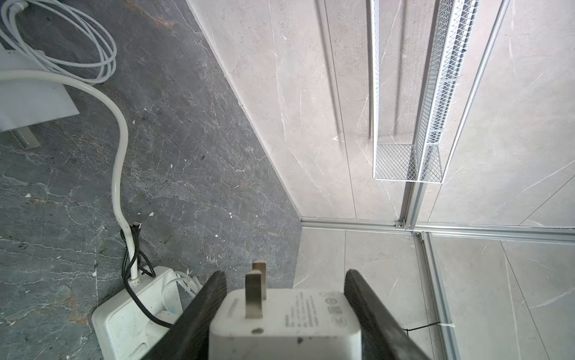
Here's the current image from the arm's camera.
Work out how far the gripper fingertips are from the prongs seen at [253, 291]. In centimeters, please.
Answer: Around 3.0 centimeters to the prongs seen at [253, 291].
